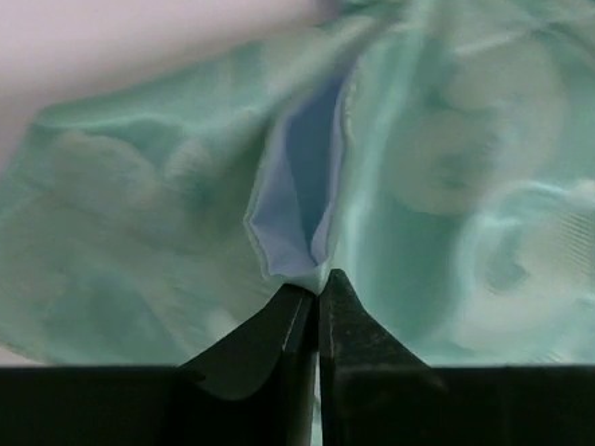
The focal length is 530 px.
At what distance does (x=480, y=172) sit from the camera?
0.524 ft

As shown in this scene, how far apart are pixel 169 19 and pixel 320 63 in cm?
4.9

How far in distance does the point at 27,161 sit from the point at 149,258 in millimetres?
41

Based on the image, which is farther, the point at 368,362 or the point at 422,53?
the point at 422,53

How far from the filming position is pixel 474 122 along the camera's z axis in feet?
0.526

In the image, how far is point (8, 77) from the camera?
15.2cm

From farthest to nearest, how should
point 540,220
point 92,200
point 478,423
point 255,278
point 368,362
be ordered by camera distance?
point 540,220, point 255,278, point 92,200, point 368,362, point 478,423

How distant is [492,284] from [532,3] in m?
0.099

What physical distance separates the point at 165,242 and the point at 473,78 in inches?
4.18

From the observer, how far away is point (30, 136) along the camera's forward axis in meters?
0.134

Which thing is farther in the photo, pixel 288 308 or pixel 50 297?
pixel 50 297

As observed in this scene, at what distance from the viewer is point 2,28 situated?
15.0cm

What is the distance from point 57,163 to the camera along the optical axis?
137mm

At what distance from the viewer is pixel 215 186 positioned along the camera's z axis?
151 millimetres

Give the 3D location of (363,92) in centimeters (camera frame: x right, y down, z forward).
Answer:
(2.1, -4.1, 16.3)

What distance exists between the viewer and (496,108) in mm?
159

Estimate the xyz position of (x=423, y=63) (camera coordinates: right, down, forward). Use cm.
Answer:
(4.1, -5.1, 16.5)

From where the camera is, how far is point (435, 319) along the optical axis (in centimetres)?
18.0

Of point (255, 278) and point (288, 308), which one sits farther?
point (255, 278)

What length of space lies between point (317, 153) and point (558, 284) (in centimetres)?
11.3

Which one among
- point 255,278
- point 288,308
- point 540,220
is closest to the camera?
point 288,308

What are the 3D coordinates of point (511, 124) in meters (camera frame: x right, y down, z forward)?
(0.067, -0.031, 0.159)

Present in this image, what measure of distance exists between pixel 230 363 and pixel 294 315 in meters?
0.026
